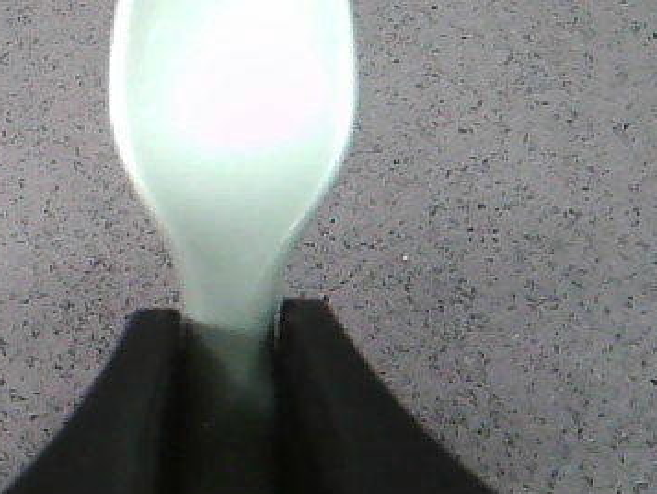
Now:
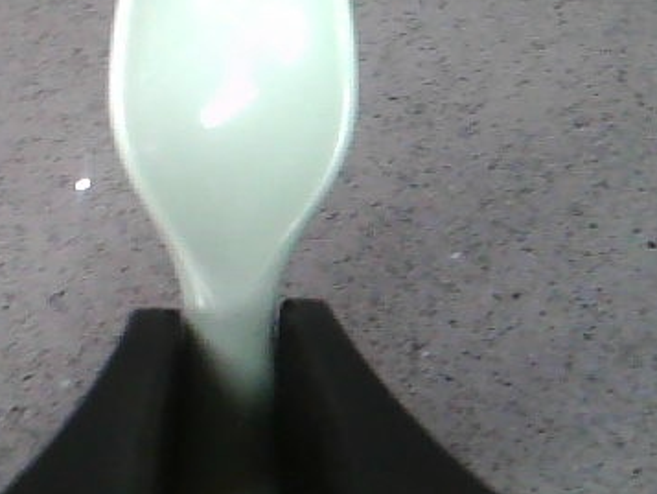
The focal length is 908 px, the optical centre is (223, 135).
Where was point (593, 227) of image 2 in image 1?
out of view
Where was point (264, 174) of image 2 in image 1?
moved
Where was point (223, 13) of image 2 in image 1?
moved
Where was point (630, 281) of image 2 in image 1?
out of view
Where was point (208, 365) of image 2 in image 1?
moved
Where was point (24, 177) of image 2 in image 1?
[596, 21]
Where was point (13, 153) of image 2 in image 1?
out of view
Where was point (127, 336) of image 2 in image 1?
on the gripper
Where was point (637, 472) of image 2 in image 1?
out of view
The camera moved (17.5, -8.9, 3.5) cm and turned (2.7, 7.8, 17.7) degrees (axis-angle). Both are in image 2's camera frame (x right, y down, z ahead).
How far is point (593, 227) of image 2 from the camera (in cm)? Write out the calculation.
In image 1: out of view, so can't triangulate
Depth by eye ~ 36.5 cm
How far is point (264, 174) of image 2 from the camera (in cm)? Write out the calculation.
In image 1: it moved, so can't triangulate
Depth by eye ~ 11.5 cm
